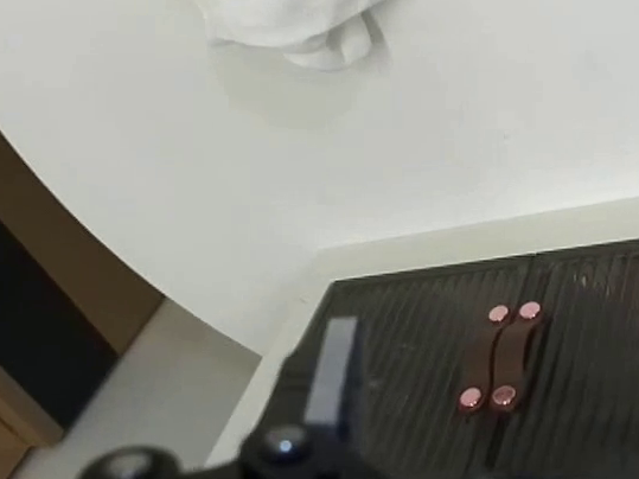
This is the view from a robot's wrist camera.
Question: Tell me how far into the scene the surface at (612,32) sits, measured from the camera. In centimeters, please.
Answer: It's roughly 55.2 cm from the lens.

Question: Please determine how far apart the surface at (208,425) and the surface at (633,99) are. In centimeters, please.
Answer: My estimate is 84.1 cm.

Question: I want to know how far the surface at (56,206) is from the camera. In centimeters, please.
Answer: 143.7 cm, roughly.

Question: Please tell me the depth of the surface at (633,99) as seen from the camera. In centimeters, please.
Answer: I'd say 57.8 cm.

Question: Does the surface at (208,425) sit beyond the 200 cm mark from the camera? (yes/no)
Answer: no

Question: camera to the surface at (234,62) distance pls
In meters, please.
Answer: The depth is 0.709 m.

